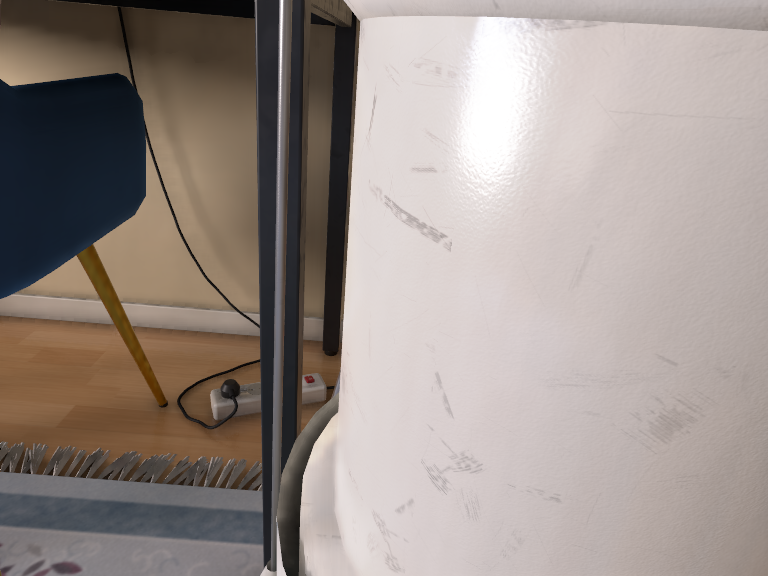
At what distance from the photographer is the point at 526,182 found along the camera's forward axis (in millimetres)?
77

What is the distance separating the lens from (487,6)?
73mm

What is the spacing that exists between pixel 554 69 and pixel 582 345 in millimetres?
40

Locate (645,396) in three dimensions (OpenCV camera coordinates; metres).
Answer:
(0.040, 0.016, 0.080)

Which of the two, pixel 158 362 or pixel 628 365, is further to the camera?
pixel 158 362

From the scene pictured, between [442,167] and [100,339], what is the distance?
131.8cm

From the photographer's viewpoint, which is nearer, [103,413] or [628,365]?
[628,365]

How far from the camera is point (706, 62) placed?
0.205 ft

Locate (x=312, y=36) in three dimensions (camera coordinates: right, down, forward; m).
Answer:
(-0.139, -0.488, 1.026)

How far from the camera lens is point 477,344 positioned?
3.58 inches

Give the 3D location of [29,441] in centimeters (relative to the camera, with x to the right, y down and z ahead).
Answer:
(-60.8, 26.3, 90.6)

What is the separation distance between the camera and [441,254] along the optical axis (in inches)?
3.59

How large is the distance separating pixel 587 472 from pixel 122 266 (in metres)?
1.313

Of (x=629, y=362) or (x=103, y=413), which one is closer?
(x=629, y=362)

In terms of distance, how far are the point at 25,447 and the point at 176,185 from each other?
1.892 ft

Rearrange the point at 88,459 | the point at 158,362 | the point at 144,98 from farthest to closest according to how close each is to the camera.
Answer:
the point at 158,362
the point at 144,98
the point at 88,459

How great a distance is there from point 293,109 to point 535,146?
38.7cm

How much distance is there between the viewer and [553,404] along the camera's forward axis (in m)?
0.086

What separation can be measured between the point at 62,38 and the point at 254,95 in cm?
38.1

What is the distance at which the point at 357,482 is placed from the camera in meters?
0.134

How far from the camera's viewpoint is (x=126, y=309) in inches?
49.67

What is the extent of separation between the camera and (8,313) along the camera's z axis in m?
1.271

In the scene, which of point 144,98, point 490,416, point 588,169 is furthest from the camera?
point 144,98
